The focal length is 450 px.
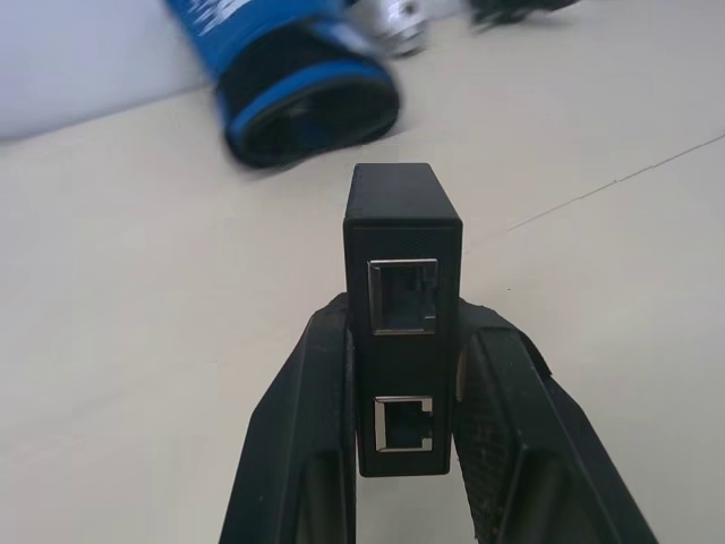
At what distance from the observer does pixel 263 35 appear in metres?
0.323

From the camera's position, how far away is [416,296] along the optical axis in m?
0.076

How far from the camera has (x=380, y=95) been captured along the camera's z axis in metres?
0.325

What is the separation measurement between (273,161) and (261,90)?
0.156 ft

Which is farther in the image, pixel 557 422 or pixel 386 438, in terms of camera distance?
pixel 386 438

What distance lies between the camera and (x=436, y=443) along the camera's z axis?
0.275ft

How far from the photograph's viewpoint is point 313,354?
0.070 meters

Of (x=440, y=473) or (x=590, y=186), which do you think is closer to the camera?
(x=440, y=473)

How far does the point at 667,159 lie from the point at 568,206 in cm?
8.7

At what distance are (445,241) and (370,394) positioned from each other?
31mm

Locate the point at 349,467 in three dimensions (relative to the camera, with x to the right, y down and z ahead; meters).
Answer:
(-0.002, 0.026, 0.060)

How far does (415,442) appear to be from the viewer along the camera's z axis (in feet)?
0.276

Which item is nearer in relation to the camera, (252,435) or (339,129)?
(252,435)

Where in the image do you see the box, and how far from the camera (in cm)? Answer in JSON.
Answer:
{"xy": [401, 221], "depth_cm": 7.1}

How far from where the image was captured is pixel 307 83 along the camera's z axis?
28.7 cm

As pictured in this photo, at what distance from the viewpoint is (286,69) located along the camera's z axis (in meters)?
0.296

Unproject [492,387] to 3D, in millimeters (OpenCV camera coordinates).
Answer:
(18, 16, 64)

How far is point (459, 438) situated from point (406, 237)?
1.46 inches
